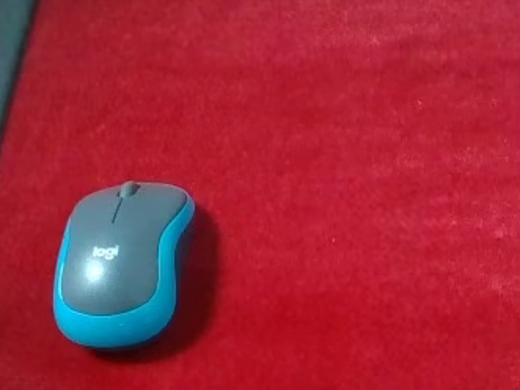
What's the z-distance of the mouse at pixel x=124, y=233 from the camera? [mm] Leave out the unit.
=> 425
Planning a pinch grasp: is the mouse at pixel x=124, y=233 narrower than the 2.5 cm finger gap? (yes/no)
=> no
